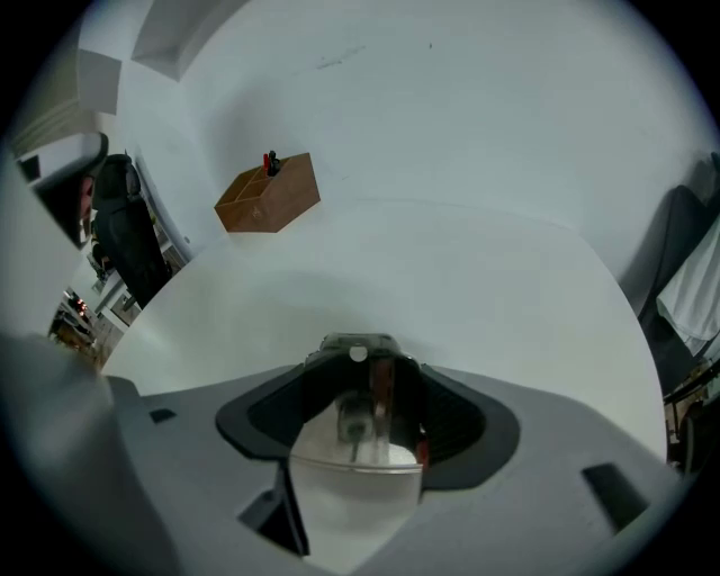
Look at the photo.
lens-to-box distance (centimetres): 25.8
